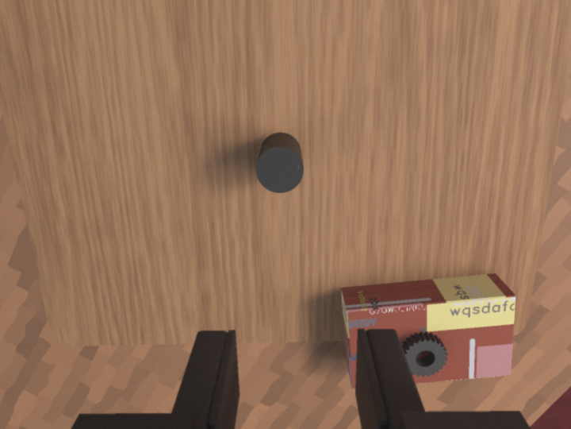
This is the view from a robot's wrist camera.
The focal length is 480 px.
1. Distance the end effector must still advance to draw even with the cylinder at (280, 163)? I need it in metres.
0.177 metres.
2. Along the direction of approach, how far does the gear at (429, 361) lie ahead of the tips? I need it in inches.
7.2 inches.
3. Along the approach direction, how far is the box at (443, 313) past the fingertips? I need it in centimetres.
19.0 centimetres.
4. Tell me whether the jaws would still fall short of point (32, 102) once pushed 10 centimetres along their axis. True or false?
True.
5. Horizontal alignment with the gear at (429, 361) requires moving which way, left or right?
Right.
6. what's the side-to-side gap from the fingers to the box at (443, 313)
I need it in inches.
Right 3.8 inches.
